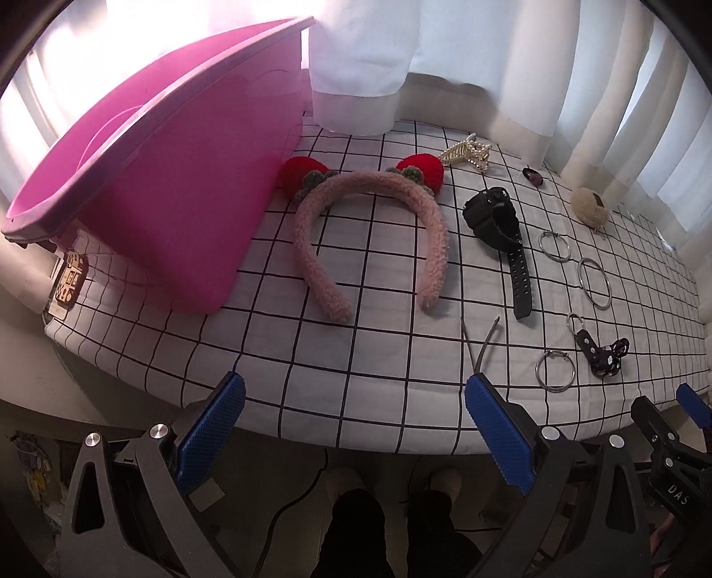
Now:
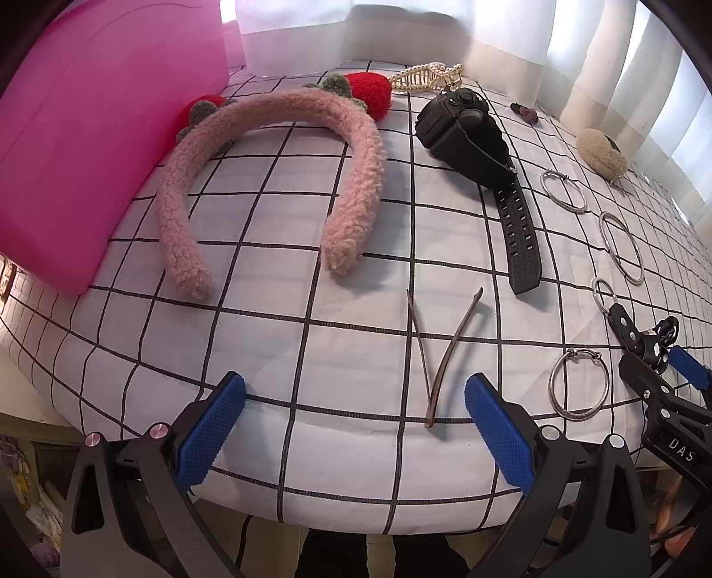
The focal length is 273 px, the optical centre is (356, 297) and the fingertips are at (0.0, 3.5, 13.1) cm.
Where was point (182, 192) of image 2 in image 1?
[310, 244]
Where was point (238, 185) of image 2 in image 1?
[347, 242]
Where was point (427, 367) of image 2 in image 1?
[472, 358]
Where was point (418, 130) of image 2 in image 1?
[464, 213]
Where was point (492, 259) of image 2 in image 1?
[504, 299]
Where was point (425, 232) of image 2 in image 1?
[468, 283]
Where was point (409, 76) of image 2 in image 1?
[451, 152]
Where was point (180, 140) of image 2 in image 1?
[300, 201]
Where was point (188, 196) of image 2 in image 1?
[309, 245]
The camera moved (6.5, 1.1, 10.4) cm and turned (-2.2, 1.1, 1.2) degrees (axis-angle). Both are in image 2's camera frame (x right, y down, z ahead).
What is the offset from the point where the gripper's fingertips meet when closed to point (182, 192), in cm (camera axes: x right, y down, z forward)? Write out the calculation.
Match in image 1: (310, 244)
Lens distortion: too large to triangulate
Estimated depth ≈ 14.2 cm
Right of the camera ≈ -11.3 cm
Down from the camera ≈ -6.8 cm
From the fingertips = (right, down, depth) − fingertips = (-11.3, -6.8, 14.2) − (0.0, 3.5, 13.1) = (-11.3, -10.3, 1.1) cm
Would closing now pinch that exact spot? no
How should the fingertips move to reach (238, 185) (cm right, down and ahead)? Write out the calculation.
Match in image 1: (347, 242)
Lens distortion: too large to triangulate
Estimated depth ≈ 15.8 cm
Right of the camera ≈ -7.8 cm
Down from the camera ≈ -7.4 cm
From the fingertips = (right, down, depth) − fingertips = (-7.8, -7.4, 15.8) − (0.0, 3.5, 13.1) = (-7.8, -10.9, 2.7) cm
Would closing now pinch that exact spot? no
